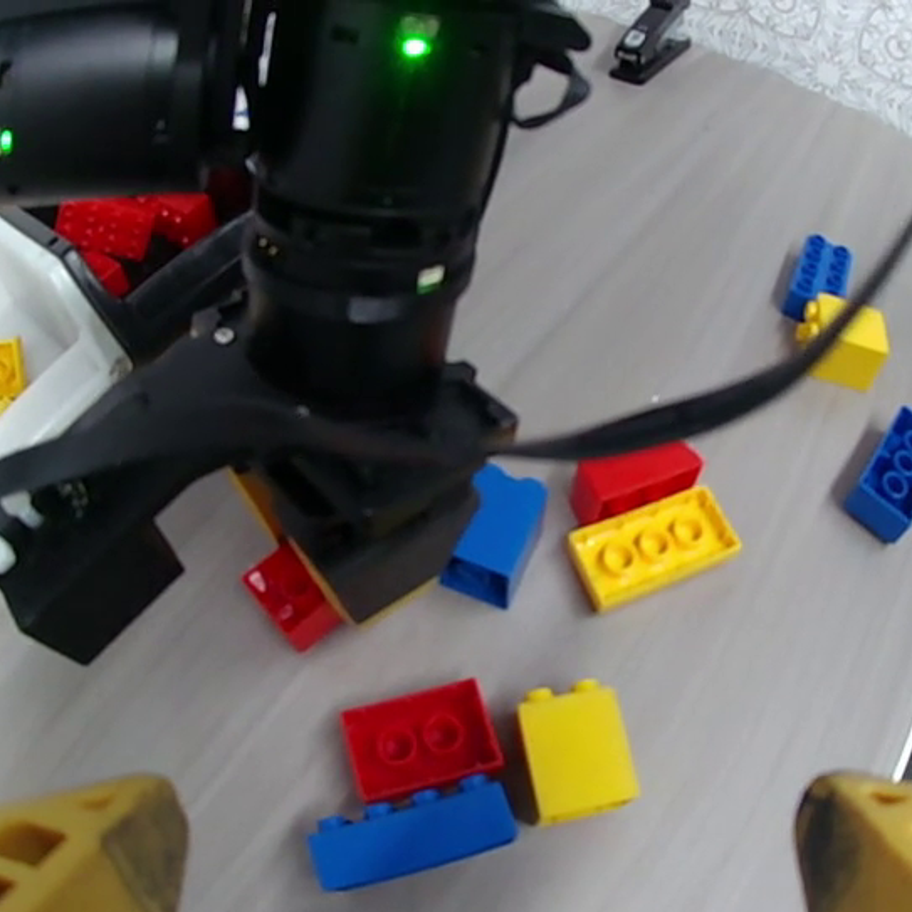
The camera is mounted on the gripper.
**Question:** Would the long blue studded brick seen at column 823, row 267 need a longer hook than the yellow brick seen at column 576, row 743 to pull it in to the camera?
**Answer:** yes

**Question:** Should the photographer's focus distance for the long blue studded brick seen at column 823, row 267 be set farther or nearer compared with that for the chunky blue block seen at column 435, row 832?
**Answer:** farther

**Question:** Would a robot be mistaken if it reported that the small red studded plastic brick seen at column 427, row 739 appears right of the yellow brick seen at column 576, row 743 in the camera image?
**Answer:** yes

**Question:** If the left and right halves of the photo were swapped, would the long blue studded brick seen at column 823, row 267 end up in the left half?
**Answer:** yes

**Question:** Would turning the camera left reduce the error in centring the long blue studded brick seen at column 823, row 267?
**Answer:** no

**Question:** Between the claim that the yellow brick seen at column 576, row 743 is further left than the chunky blue block seen at column 435, row 832 and the claim that the chunky blue block seen at column 435, row 832 is further left than the yellow brick seen at column 576, row 743, which is mistaken, the second claim or the first claim?
**Answer:** the first claim

